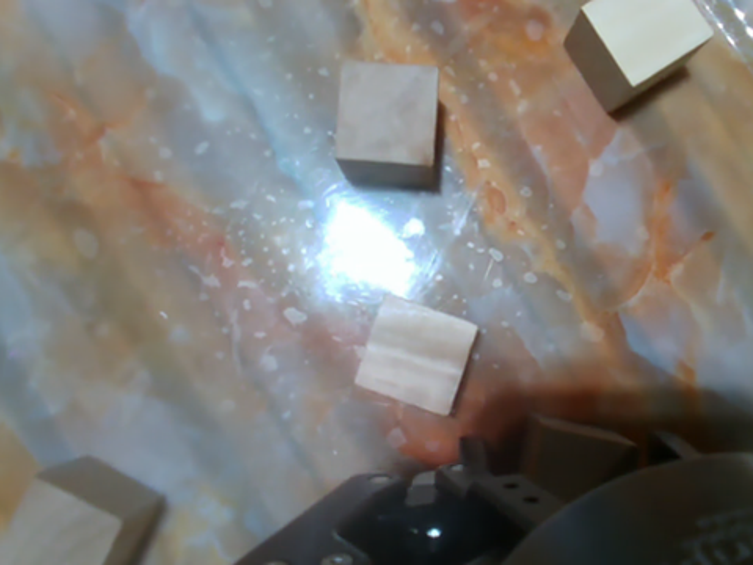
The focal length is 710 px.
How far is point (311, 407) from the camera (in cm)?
23.6
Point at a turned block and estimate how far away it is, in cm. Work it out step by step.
Position in the image: (386, 123)
Opposite edges: (384, 185), (389, 64)
Size in the image = √((389 − 384)² + (185 − 64)²) = 121 px
Real size ≈ 3.9 cm
Distance from the camera = focal length × real size ÷ size in the image = 710 × 3.9 ÷ 121 = 22.9 cm
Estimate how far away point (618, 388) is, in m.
0.238
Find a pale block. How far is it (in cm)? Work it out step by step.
Position in the image: (422, 339)
Opposite edges: (368, 339), (464, 371)
Size in the image = √((464 − 368)² + (371 − 339)²) = 101 px
Real size ≈ 3.0 cm
Distance from the camera = focal length × real size ÷ size in the image = 710 × 3.0 ÷ 101 = 21.1 cm
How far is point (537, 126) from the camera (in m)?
0.243
